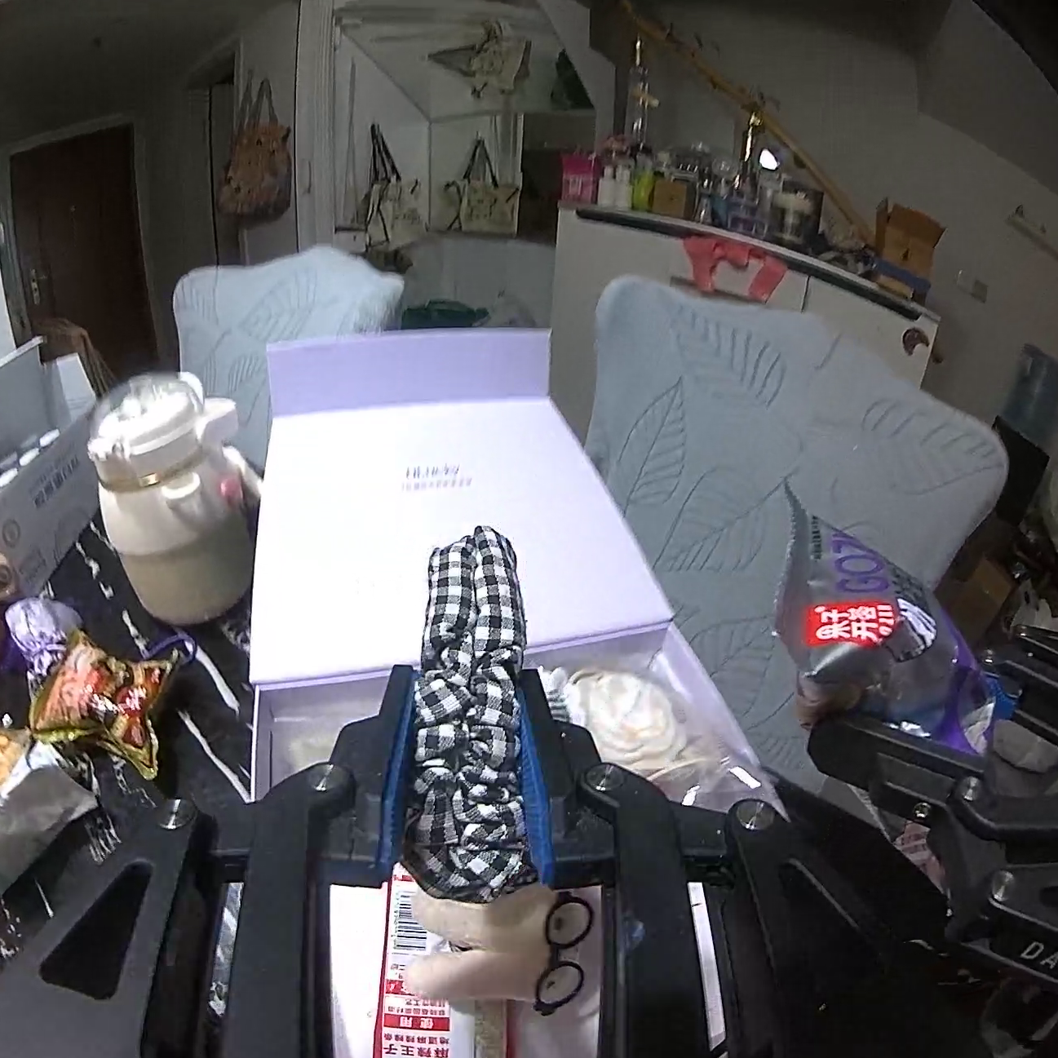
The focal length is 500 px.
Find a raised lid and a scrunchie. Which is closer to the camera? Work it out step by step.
Raised lid: at (444, 523), depth ~ 29.3 cm
Scrunchie: at (475, 694), depth ~ 10.5 cm
Depths: 10.5 < 29.3
Answer: scrunchie
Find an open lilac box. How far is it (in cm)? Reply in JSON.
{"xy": [277, 719], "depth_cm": 23.2}
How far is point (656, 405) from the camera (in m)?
0.441
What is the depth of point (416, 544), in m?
0.281
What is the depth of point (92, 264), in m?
2.242
